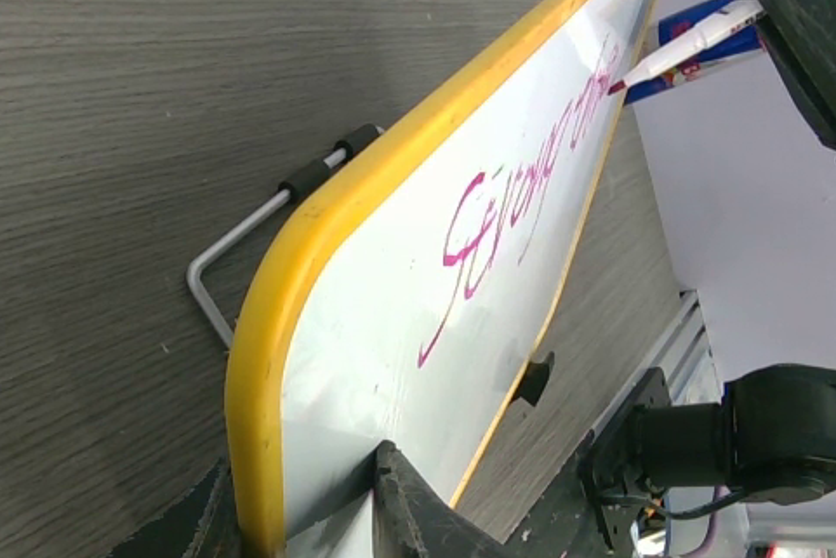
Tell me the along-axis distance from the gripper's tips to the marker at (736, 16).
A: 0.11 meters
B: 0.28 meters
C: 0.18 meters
C: 0.18 meters
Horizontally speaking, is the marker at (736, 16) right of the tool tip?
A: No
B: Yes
B: Yes
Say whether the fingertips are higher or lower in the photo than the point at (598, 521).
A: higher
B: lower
A: higher
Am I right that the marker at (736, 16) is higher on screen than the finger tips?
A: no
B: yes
B: yes
